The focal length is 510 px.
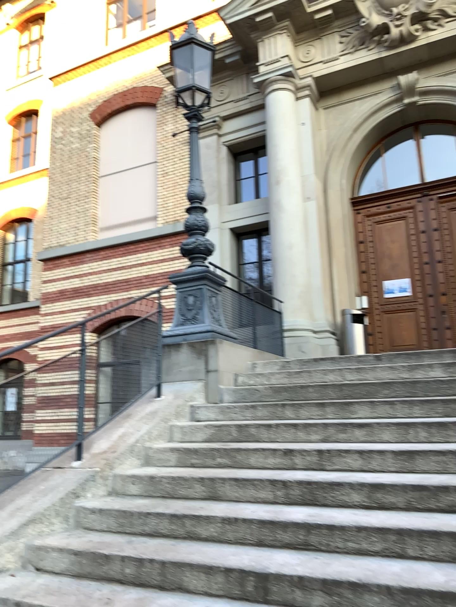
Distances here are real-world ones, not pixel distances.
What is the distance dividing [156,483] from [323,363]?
231 centimetres

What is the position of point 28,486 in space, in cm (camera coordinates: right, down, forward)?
(-124, 118, 315)

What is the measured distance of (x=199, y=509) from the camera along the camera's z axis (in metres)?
2.81

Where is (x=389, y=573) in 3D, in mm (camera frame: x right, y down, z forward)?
(669, 1142, 2084)

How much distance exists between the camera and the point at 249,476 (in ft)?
10.0

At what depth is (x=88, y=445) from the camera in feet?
11.8

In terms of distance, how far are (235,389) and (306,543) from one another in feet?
7.23

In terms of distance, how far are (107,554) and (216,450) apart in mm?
1092

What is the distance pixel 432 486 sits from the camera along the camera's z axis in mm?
2572

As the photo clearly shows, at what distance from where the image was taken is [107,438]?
372cm

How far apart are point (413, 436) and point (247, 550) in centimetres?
135

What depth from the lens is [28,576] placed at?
2.53m

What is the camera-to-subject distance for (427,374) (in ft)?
13.2

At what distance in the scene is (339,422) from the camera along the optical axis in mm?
3518

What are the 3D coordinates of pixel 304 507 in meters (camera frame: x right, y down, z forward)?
(0.42, 1.14, 2.73)

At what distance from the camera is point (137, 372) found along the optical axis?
4.12m

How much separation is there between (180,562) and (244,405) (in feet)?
5.98
